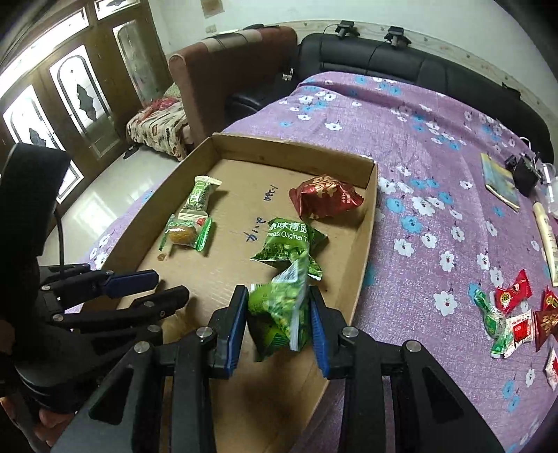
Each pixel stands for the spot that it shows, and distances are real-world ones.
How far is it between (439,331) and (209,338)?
0.560ft

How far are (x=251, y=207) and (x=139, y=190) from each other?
1.845 metres

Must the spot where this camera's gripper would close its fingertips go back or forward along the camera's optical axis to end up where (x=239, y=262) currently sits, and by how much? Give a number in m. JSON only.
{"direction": "forward", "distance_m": 0.050}

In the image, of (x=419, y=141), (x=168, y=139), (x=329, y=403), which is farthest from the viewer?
(x=168, y=139)

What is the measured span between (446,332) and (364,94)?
42.3 cm

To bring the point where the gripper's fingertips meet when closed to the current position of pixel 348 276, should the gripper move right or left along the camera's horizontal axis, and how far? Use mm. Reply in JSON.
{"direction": "right", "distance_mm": 54}

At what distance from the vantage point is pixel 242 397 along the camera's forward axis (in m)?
0.120

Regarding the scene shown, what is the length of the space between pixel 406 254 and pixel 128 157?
283.3 centimetres

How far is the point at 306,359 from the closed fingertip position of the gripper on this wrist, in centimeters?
5.4

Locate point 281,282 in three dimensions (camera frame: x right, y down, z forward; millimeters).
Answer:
(2, 22, 101)

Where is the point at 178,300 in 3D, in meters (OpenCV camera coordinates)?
(-0.073, 0.049, 0.144)

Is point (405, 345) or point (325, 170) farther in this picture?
point (325, 170)

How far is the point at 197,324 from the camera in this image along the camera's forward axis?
0.497 feet

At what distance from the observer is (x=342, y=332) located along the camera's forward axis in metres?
0.077

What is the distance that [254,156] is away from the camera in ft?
0.806

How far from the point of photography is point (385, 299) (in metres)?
0.150

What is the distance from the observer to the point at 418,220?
0.595 ft

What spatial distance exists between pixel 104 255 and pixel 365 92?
515 millimetres

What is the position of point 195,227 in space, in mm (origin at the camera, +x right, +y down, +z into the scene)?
(-75, -8, 190)

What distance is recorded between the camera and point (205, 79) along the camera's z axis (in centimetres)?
88.7

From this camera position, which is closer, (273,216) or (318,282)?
(318,282)

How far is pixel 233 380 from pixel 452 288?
0.647ft

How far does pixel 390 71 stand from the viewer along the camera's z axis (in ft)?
2.674

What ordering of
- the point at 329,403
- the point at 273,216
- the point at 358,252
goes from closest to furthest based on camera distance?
1. the point at 329,403
2. the point at 358,252
3. the point at 273,216

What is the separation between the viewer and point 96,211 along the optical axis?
1.582 metres

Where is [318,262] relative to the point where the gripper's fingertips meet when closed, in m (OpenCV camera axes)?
(0.034, -0.014, 0.044)

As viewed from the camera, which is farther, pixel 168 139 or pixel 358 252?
pixel 168 139
